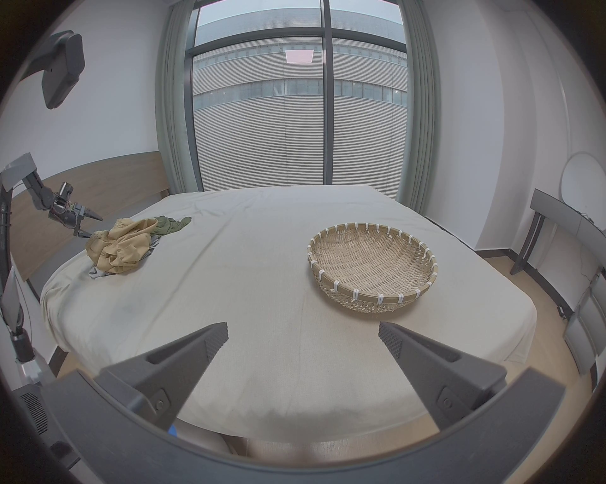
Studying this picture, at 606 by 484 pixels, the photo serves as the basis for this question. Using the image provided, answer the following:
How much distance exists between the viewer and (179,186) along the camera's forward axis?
54.95 inches

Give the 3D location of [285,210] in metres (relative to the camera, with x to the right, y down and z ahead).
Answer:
(-0.080, -0.154, 0.781)

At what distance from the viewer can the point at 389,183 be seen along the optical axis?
1599 millimetres

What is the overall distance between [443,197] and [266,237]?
1761 mm

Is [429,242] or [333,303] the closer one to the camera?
[333,303]

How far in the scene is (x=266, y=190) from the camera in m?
1.240

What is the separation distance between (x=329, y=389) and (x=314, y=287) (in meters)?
0.200

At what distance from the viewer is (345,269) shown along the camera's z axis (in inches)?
14.72

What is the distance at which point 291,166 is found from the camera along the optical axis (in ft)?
5.340

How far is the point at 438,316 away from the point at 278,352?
0.304 metres

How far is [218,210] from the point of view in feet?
2.748

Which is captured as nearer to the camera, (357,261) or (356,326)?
(356,326)

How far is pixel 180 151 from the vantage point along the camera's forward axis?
1.246 metres

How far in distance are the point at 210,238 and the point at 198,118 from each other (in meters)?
1.718

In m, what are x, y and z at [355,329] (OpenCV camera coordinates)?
(0.090, 0.147, 0.249)

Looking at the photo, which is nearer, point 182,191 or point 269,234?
point 269,234

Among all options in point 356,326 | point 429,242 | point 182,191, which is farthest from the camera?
point 182,191

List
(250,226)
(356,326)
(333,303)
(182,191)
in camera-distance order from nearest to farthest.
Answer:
(356,326)
(333,303)
(250,226)
(182,191)

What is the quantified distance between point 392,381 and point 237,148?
196.1 centimetres

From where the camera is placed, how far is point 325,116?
132.0cm

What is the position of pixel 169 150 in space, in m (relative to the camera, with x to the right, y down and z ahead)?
(-1.310, -0.911, 1.197)

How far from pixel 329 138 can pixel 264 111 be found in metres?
0.715

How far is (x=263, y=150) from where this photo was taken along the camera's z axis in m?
1.533
